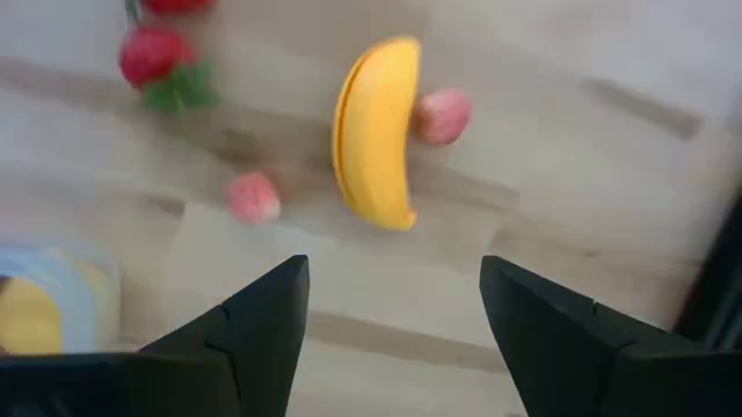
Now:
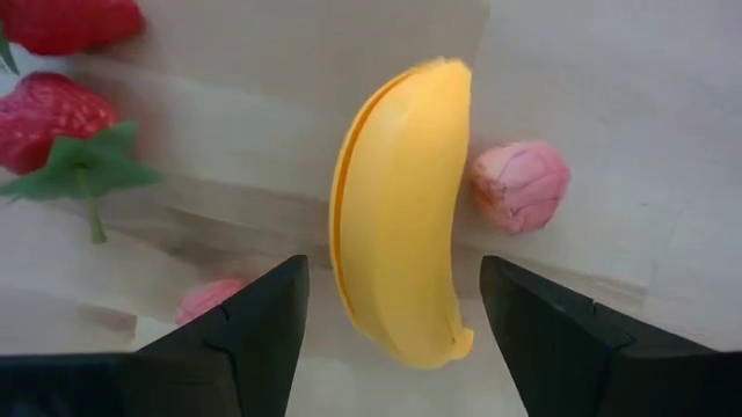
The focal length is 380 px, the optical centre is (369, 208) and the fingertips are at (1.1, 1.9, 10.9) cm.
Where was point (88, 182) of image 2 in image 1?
[179, 99]
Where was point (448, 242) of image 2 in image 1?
[402, 158]
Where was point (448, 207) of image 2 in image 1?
[402, 134]
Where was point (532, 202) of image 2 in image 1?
[450, 125]
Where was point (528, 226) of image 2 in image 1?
[447, 139]
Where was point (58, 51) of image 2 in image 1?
[162, 12]
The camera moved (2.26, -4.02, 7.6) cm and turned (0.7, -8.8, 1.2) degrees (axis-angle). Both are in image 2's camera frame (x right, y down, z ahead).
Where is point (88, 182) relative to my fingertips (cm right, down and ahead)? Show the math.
Same point in image 1: (179, 99)
Lens distortion: small
Corrected for the turn = (179, 99) rotated by (-0.7, 8.8, -1.2) degrees = (246, 114)
Parallax in x = 246 - 88 = 158 px
Pixels from centre = 246 - 369 = -123 px
Depth = (focal length * move right - pixels from centre * move ahead) / parallax = (380 * 2.26 - (-123) * 7.6) / 158 = (858.8 - (-934.8)) / 158 = 1793.6 / 158 = 11.4 cm
Right of the camera = (x - centre x) * depth / focal length = (88 - 369) * 11.4 / 380 = -8.4 cm
Down from the camera = (y - centre y) * depth / focal length = (182 - 208) * 11.4 / 380 = -0.8 cm
Offset = (right, down, depth) - fingertips = (-8.4, -0.8, 11.4) - (1.1, 1.9, 10.9) = (-9.5, -2.7, 0.5) cm
Would closing now pinch that exact spot? no
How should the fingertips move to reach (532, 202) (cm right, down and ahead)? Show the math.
Same point in image 1: (450, 125)
Lens distortion: small
Corrected for the turn = (450, 125) rotated by (-0.7, 8.8, -1.2) degrees = (511, 124)
Parallax in y = 124 - 202 = -78 px
Pixels from centre = 124 - 208 = -84 px
Depth = (focal length * move down - pixels from centre * move ahead) / parallax = (380 * (-4.02) - (-84) * 7.6) / (-78) = (-1527.6 - (-638.4)) / (-78) = -889.2 / (-78) = 11.4 cm
Right of the camera = (x - centre x) * depth / focal length = (532 - 369) * 11.4 / 380 = 4.9 cm
Down from the camera = (y - centre y) * depth / focal length = (202 - 208) * 11.4 / 380 = -0.2 cm
Offset = (right, down, depth) - fingertips = (4.9, -0.2, 11.4) - (1.1, 1.9, 10.9) = (3.8, -2.1, 0.5) cm
Would closing now pinch that exact spot? maybe
